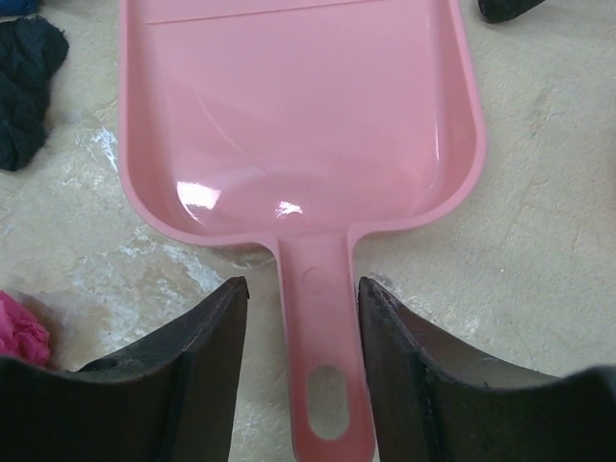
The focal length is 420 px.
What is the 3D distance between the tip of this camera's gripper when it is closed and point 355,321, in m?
0.022

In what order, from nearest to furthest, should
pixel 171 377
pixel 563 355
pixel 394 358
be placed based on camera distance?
pixel 171 377 → pixel 394 358 → pixel 563 355

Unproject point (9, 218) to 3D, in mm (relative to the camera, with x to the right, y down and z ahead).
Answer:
(-131, -6, 181)

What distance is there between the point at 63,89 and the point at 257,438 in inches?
6.92

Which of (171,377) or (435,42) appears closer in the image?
(171,377)

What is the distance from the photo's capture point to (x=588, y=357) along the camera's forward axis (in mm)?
175

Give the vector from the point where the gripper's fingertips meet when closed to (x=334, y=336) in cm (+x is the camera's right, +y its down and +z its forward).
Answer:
(1.3, 1.1, 0.6)

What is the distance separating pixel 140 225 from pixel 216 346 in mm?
99

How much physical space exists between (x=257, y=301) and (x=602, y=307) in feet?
0.483

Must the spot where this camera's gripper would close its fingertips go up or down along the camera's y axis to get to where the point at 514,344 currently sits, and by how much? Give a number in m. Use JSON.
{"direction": "down", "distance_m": 0.020}

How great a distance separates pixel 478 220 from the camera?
0.595 feet

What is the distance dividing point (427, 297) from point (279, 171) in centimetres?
8.3

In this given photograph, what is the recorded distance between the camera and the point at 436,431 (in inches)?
2.59

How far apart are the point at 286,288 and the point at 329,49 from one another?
0.357 ft

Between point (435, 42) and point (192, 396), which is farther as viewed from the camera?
point (435, 42)

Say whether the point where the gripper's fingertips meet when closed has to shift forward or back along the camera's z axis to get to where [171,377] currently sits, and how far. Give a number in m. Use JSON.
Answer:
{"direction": "back", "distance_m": 0.080}

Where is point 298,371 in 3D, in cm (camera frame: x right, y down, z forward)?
(-0.4, 5.2, 15.5)

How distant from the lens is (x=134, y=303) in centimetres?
17.7

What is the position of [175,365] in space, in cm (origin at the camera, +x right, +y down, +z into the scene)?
(-2.4, 2.4, 7.4)

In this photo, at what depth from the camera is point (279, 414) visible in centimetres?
17.2

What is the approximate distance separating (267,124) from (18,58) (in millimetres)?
107

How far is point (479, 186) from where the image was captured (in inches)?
7.22

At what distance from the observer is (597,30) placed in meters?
0.192

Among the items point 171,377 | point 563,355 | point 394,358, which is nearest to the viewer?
point 171,377

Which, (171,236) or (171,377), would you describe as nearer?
(171,377)

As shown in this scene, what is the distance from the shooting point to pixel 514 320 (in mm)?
177

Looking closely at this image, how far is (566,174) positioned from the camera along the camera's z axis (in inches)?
7.24
